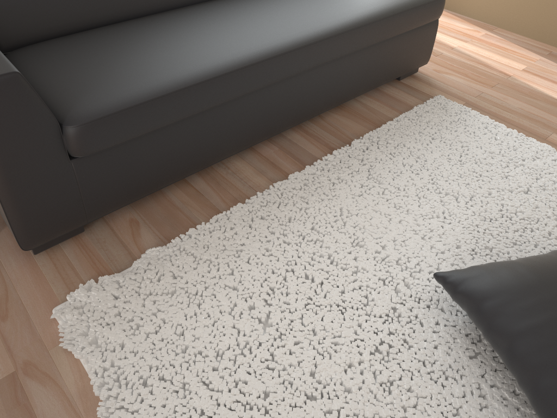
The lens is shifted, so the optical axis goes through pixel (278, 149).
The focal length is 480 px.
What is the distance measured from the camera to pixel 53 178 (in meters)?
1.44

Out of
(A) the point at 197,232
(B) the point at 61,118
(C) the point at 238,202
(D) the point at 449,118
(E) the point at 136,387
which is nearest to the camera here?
(E) the point at 136,387

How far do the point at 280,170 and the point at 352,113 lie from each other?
1.89 feet

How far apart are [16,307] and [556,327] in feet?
4.86

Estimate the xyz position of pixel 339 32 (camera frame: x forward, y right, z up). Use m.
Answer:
(2.00, 0.25, 0.49)

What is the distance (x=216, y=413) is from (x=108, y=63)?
1.14 metres

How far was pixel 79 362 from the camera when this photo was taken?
1.29 meters

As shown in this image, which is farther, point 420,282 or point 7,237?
point 7,237

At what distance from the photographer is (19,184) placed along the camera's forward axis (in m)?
1.37

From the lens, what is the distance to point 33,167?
138 centimetres

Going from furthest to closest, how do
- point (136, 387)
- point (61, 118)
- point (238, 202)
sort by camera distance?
point (238, 202)
point (61, 118)
point (136, 387)

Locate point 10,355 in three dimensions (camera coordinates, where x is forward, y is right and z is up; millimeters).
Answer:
(1296, -727, -556)

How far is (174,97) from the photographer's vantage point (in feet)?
5.13

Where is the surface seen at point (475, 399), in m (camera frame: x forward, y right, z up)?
(1.22, 0.50, -0.63)

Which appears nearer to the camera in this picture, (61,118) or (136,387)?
(136,387)

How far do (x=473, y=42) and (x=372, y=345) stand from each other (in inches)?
94.4

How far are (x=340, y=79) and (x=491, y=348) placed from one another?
126 centimetres

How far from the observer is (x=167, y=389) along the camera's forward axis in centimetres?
120

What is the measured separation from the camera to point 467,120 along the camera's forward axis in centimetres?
228

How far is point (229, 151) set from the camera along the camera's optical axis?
1.92 metres

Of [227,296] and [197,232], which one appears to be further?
[197,232]

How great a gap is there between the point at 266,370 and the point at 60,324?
23.5 inches

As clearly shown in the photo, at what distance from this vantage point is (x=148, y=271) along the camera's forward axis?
1493 millimetres
